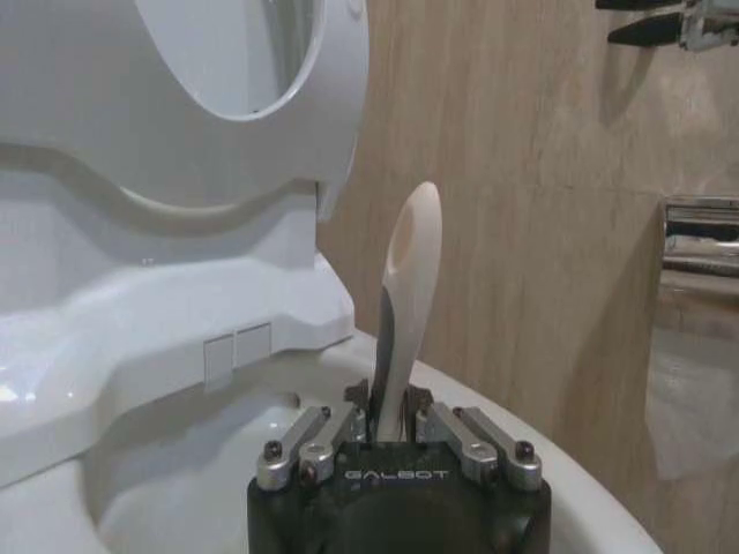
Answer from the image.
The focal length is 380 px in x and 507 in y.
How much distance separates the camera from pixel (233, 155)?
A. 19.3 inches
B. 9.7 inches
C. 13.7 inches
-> C
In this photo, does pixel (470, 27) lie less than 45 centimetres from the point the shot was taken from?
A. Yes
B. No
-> B
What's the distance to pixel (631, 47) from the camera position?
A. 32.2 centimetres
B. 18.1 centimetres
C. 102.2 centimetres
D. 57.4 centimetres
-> D
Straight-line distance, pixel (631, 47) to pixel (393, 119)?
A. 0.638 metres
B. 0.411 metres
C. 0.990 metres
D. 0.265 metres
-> B
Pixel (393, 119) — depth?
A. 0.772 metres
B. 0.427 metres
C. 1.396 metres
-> A
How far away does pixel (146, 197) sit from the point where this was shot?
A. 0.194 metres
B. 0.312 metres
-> B
